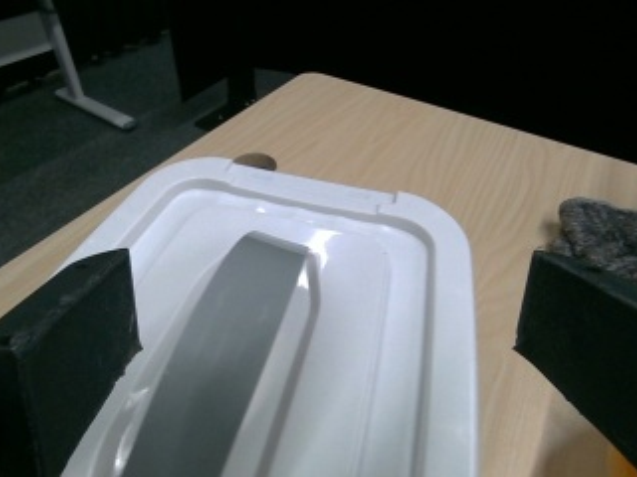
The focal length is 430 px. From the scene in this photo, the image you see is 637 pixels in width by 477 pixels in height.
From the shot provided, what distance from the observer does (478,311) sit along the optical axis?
1.133ft

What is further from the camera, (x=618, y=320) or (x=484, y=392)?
(x=484, y=392)

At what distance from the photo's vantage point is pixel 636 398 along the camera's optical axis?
0.239ft

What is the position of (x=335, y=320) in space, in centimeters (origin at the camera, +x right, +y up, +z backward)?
(0.6, -3.2, -17.0)

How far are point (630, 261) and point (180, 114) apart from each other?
1.83 meters

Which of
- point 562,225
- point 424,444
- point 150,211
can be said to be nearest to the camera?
point 424,444

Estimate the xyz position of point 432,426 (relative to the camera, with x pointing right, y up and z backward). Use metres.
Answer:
(0.036, -0.060, -0.140)

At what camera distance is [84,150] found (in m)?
1.64

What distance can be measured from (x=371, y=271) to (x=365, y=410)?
60 millimetres

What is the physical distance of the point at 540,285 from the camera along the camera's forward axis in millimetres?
93

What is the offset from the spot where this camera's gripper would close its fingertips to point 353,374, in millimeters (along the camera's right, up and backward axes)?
(11, -42, -44)

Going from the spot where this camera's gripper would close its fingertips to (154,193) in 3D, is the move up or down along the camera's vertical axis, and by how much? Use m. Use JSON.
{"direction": "up", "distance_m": 0.030}

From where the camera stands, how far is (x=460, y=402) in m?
0.15

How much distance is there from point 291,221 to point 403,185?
26.6 centimetres

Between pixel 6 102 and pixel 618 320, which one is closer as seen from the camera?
pixel 618 320

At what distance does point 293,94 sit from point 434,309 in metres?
0.48

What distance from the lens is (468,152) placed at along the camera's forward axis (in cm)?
51.0

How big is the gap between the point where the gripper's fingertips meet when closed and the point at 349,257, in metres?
0.08

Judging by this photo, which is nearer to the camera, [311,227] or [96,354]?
[96,354]

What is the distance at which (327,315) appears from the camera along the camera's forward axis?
0.17m

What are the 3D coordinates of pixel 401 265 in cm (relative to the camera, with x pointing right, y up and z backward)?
(3.7, -1.2, -19.7)

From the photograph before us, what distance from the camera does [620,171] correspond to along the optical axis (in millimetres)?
499

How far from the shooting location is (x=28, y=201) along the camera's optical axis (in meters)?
1.40

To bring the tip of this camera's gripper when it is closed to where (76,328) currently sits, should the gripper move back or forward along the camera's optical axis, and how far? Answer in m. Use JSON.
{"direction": "back", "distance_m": 0.047}

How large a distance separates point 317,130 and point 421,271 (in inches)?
14.43

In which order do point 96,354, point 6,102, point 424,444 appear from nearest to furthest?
1. point 96,354
2. point 424,444
3. point 6,102
